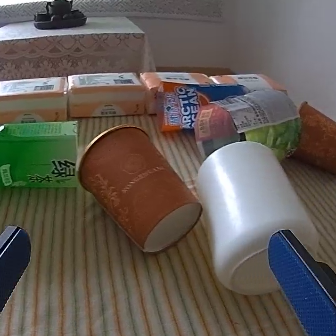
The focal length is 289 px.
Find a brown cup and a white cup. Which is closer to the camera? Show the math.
Brown cup: pixel (139, 187), depth: about 19.6 cm
White cup: pixel (251, 213), depth: about 16.1 cm
Depths: 16.1 < 19.6
Closer: white cup
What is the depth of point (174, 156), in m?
0.334
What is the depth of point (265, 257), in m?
0.151
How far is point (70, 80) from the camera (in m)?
0.428
